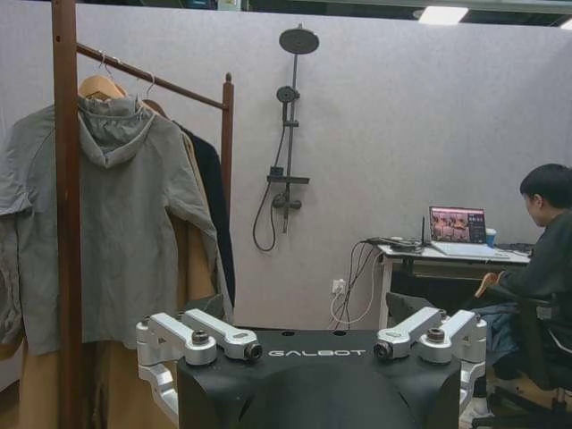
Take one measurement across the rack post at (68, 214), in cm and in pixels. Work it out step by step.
Actual span ≈ 5.1 cm
Endpoints: (57, 214), (79, 214)
Span in pixels = 79 − 57 = 22 px
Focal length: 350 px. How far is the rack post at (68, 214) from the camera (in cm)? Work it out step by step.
Depth = focal length × actual span ÷ span in pixels = 350 × 5.1 ÷ 22 = 81.1 cm
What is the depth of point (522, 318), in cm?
136.2
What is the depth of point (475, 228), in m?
2.185
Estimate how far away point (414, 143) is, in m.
2.347
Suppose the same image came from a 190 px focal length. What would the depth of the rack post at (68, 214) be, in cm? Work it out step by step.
Depth = focal length × actual span ÷ span in pixels = 190 × 5.1 ÷ 22 = 44.0 cm
